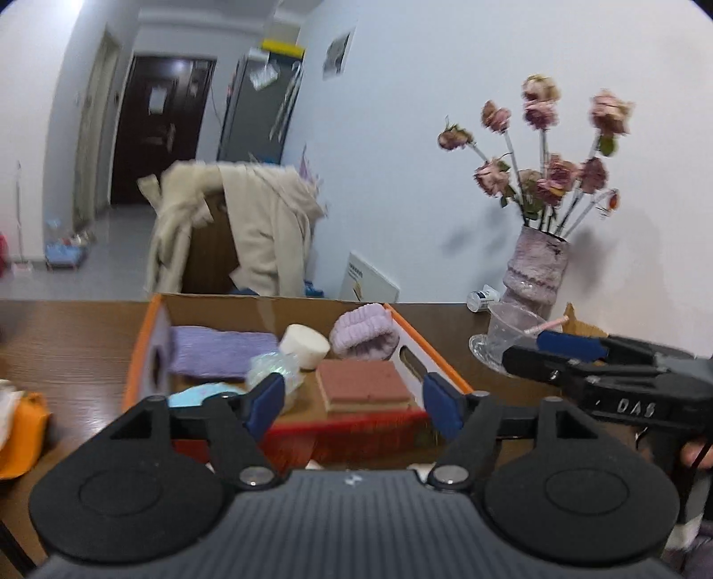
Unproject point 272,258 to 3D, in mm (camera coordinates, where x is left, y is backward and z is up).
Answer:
(257, -1008, 122)

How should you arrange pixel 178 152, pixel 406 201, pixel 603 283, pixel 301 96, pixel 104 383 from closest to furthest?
pixel 104 383 < pixel 603 283 < pixel 406 201 < pixel 301 96 < pixel 178 152

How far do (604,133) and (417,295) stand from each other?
854mm

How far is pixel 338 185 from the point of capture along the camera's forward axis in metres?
1.74

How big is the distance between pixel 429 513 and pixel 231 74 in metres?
4.77

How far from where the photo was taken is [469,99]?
0.91m

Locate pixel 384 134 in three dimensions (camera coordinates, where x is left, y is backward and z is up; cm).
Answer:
(-12.8, -134.9, 72.3)

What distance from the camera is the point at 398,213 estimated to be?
126.8 centimetres

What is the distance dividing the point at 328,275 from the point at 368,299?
0.45 metres

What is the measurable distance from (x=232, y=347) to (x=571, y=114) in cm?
88.8

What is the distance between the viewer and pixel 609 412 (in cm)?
12.1

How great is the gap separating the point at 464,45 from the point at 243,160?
2182mm

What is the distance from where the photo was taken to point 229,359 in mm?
359

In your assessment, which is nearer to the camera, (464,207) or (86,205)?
(464,207)

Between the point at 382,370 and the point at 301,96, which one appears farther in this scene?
the point at 301,96

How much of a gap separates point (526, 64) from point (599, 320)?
2.403ft

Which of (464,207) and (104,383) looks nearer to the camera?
(104,383)

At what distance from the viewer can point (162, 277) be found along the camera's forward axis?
878mm

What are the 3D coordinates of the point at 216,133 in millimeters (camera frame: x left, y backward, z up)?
(1830, -3731, 2161)

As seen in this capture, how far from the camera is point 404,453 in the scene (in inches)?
12.85

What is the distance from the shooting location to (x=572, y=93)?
23.15 inches

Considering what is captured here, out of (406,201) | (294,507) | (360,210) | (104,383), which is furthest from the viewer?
(360,210)

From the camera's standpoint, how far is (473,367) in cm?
52.7
